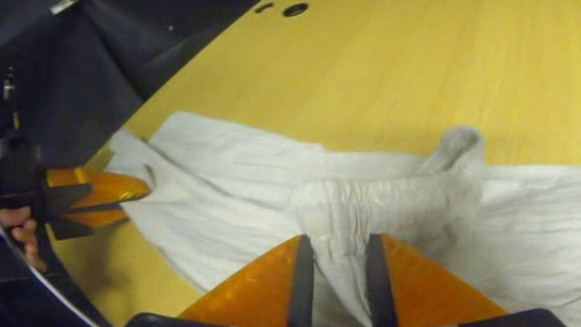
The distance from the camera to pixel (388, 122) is 34.6 cm.
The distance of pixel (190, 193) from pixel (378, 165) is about 19.4 cm.
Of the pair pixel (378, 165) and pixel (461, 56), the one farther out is pixel (461, 56).
